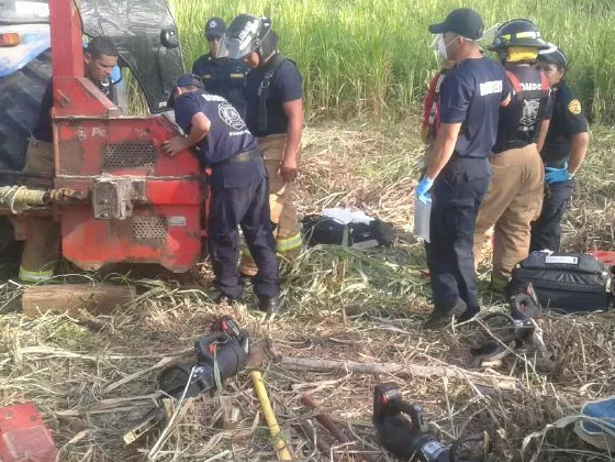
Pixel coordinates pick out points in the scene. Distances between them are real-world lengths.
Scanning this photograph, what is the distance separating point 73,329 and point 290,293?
52.1 inches

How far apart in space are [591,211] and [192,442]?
165 inches

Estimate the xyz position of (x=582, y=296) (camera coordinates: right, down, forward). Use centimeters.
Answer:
(154, 37, 437)

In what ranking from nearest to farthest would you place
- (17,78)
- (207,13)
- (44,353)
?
(44,353)
(17,78)
(207,13)

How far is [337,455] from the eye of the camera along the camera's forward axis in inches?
118

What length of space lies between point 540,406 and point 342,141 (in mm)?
5092

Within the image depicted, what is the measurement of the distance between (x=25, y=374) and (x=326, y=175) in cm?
388

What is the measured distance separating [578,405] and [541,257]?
1.32 m

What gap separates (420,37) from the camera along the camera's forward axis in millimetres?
9443

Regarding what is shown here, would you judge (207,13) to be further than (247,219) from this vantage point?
Yes

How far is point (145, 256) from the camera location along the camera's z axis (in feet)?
14.4

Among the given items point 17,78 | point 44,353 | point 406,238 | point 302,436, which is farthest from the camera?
point 406,238

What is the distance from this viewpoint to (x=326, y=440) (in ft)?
10.2

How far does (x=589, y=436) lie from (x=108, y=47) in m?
3.30

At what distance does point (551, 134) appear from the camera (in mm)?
5075

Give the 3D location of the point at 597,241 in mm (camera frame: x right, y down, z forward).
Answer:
(2154, 77, 5773)

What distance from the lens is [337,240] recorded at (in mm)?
5541

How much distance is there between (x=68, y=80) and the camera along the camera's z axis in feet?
13.6

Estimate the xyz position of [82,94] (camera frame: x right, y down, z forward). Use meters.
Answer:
(-1.19, -0.73, 4.17)

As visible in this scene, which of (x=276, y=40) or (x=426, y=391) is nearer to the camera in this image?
(x=426, y=391)

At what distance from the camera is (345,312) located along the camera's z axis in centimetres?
447

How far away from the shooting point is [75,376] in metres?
3.72
